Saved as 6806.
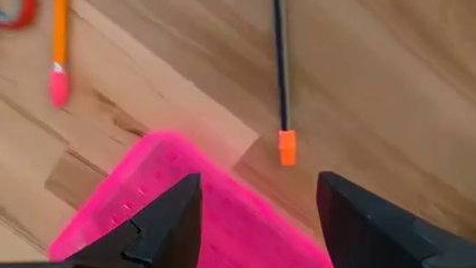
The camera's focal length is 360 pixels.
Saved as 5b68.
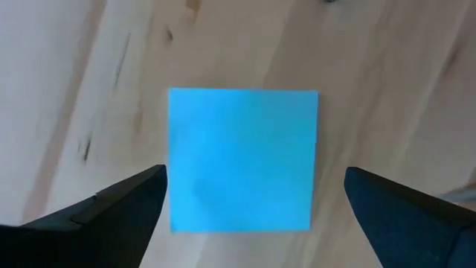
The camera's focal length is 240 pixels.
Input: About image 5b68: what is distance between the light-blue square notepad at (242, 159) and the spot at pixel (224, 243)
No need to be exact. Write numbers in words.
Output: fifty-one millimetres
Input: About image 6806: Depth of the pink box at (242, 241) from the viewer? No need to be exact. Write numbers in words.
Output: two hundred fifty-seven millimetres
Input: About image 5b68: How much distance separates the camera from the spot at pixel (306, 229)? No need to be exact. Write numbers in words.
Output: one hundred thirty-seven millimetres
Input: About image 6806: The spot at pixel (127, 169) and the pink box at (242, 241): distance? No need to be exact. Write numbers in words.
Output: ninety-five millimetres
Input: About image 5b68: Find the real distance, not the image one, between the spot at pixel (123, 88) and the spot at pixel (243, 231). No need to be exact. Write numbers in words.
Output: one hundred millimetres
